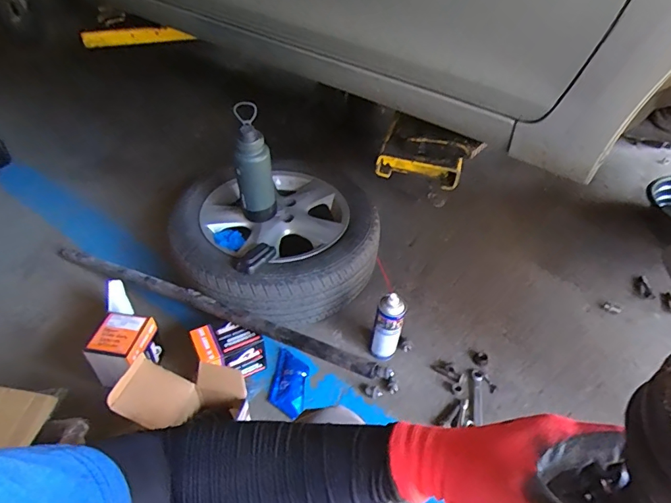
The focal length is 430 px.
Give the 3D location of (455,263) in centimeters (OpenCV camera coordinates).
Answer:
(36.9, 3.8, 132.9)

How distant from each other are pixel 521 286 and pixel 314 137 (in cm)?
90.4

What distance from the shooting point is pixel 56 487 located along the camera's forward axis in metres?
0.266

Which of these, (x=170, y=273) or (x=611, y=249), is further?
(x=170, y=273)

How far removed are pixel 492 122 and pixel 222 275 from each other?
2.221 ft

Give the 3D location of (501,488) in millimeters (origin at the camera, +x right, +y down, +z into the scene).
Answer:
(101, 145, 264)

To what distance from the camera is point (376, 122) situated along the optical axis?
5.152 ft

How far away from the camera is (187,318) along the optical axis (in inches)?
44.13

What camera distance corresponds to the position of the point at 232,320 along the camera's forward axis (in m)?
0.980

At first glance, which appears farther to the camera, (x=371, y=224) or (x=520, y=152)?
(x=371, y=224)

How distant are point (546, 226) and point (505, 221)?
0.126m

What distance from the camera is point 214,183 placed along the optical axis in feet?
4.233

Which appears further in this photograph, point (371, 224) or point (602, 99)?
point (371, 224)

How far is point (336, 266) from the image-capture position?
1.064 metres

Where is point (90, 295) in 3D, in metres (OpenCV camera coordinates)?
(-0.680, 0.123, 1.196)

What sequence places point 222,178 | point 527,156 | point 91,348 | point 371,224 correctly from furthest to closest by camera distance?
point 222,178 > point 371,224 > point 91,348 > point 527,156

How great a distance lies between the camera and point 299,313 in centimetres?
107.6

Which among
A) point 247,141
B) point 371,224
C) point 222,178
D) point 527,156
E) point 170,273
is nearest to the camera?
point 527,156

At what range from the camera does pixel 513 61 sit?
30.08 inches

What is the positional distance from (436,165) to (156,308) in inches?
30.95

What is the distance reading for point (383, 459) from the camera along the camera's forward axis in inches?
12.63

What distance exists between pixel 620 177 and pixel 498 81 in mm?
1412

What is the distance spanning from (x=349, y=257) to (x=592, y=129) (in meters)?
0.596
